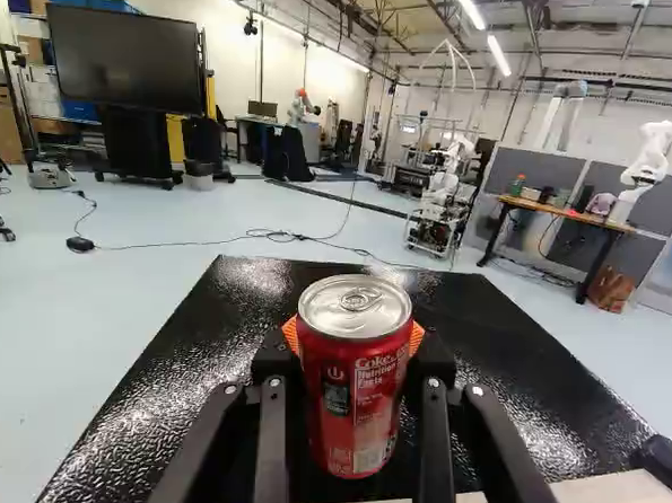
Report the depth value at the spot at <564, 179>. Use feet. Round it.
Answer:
~8 ft
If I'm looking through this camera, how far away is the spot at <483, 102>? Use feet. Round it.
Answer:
~22 ft
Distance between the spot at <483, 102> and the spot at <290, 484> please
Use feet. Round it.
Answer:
~28 ft
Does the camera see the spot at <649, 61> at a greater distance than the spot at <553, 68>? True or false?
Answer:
false
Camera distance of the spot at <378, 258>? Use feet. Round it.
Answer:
~8 ft
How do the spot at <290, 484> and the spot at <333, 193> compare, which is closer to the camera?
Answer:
the spot at <290, 484>
